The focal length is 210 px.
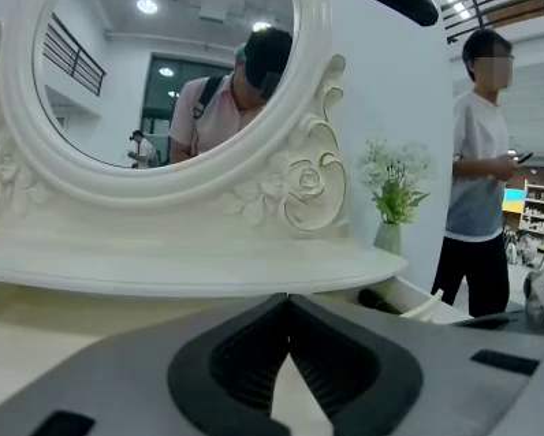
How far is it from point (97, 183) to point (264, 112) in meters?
0.240

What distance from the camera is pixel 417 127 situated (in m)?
0.457

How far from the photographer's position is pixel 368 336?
0.218 feet

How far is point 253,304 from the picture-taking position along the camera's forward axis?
0.333 ft

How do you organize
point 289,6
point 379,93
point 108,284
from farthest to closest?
point 379,93
point 289,6
point 108,284

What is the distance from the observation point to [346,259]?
10.69 inches

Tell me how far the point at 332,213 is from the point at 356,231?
10.3 centimetres

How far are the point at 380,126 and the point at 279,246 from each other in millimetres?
345

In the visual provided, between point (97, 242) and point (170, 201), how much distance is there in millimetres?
119

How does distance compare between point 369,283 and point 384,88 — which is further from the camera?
point 384,88

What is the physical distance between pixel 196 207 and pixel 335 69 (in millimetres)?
319

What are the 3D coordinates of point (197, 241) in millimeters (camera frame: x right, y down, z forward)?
(-105, 34, 286)

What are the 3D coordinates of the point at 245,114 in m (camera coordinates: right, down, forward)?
(-0.039, -0.146, 0.268)

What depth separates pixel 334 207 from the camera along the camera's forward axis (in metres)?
0.346

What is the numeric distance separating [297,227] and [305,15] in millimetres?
379

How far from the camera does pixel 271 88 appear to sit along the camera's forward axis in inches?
10.71

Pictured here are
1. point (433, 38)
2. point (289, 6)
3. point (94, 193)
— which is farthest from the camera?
point (433, 38)

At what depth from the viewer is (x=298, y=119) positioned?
28.7cm

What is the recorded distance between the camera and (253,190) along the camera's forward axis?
30.0cm

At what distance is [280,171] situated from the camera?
30.6 cm

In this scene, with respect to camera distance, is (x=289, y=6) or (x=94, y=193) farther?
(x=289, y=6)

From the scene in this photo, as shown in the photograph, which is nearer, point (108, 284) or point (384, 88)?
point (108, 284)

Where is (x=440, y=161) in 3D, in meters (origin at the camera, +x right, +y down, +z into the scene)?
(0.553, -0.173, 0.539)
